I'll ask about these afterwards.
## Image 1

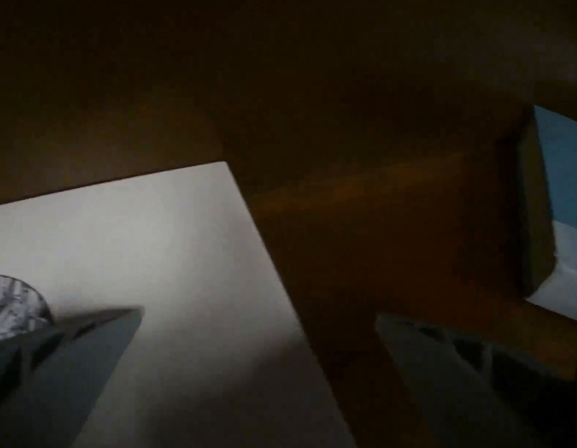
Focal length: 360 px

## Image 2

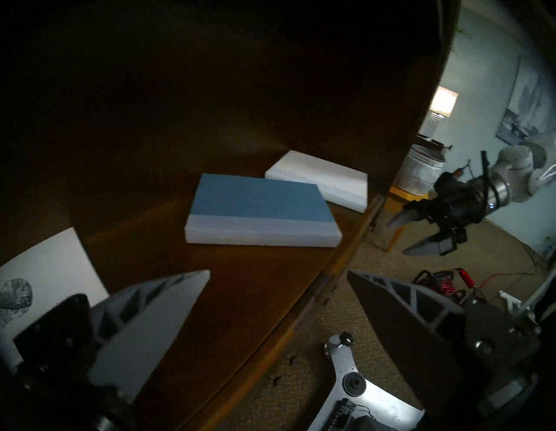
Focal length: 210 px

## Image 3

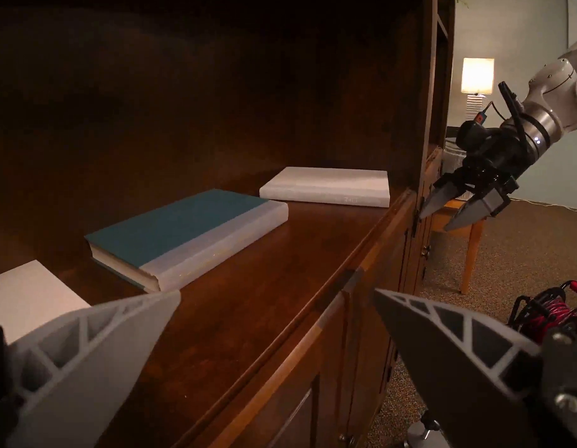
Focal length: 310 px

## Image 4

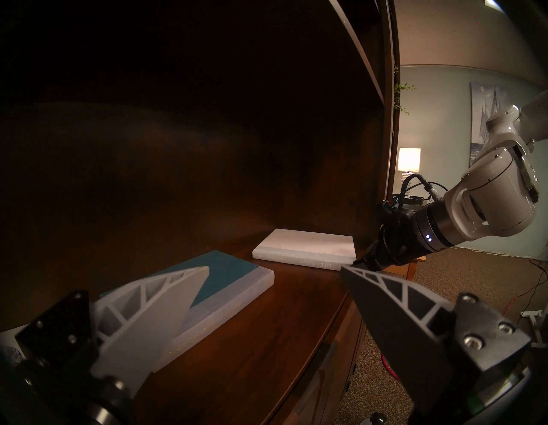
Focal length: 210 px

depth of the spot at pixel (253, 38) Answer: 9.1 in
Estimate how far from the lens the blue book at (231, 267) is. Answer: 15.4 in
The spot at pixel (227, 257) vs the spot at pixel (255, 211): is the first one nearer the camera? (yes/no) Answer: yes
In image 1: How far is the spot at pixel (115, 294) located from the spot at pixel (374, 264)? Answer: 4.9 in
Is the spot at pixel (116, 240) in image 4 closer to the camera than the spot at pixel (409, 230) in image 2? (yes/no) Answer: yes
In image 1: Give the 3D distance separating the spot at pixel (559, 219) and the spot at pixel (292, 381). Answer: 6.3 in
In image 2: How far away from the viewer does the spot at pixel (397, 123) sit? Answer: 19.4 in
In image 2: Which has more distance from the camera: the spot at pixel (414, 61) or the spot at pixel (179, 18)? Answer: the spot at pixel (414, 61)
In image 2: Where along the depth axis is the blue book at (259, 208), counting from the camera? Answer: 14.1 in
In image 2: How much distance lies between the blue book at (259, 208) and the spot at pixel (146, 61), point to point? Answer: 10.4 in
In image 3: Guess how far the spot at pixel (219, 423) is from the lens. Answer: 7.6 in
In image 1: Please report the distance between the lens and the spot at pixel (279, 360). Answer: 4.5 in
